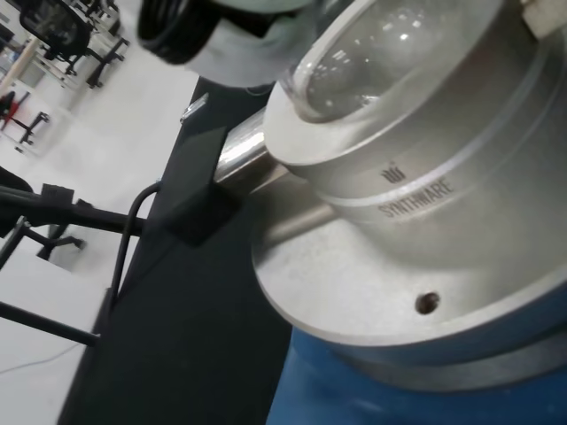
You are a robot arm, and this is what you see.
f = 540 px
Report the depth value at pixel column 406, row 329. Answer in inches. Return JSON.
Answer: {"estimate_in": 4.6}
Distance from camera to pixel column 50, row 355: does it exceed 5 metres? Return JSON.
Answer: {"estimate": false}
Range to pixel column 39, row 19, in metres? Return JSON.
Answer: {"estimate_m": 5.145}
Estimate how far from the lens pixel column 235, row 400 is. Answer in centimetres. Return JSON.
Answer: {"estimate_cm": 29.2}
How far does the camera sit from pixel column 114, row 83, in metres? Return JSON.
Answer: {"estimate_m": 4.669}
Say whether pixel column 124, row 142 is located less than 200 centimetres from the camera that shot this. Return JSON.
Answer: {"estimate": false}
